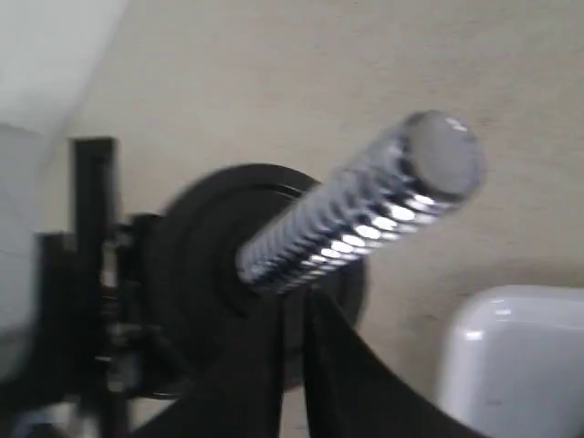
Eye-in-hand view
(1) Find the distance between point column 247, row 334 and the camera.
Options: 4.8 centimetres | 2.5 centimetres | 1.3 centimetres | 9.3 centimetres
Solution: 9.3 centimetres
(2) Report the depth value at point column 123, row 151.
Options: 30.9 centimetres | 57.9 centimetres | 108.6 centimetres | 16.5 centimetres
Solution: 57.9 centimetres
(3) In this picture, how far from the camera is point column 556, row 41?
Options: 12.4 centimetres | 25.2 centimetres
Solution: 25.2 centimetres
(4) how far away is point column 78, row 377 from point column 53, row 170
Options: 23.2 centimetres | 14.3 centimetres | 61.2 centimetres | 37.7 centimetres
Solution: 61.2 centimetres
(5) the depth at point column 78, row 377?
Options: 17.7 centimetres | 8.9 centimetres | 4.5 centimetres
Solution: 17.7 centimetres
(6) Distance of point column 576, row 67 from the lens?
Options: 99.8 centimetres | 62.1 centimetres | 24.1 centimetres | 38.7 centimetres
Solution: 24.1 centimetres
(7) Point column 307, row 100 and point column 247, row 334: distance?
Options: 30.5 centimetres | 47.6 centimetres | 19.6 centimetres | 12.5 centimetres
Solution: 30.5 centimetres
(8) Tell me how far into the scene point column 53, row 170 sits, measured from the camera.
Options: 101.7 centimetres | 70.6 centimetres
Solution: 70.6 centimetres
